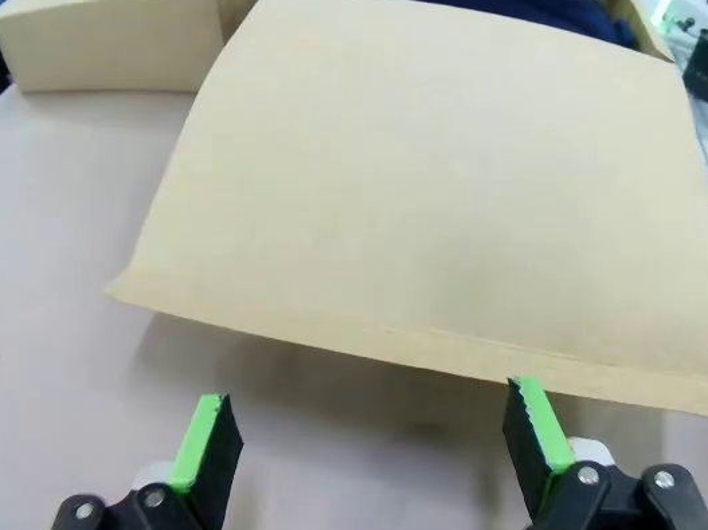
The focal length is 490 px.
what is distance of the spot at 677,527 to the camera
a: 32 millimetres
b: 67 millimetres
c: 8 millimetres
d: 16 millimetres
b
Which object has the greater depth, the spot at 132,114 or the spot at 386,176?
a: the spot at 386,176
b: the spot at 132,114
b
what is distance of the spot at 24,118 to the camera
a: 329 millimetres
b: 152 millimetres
a
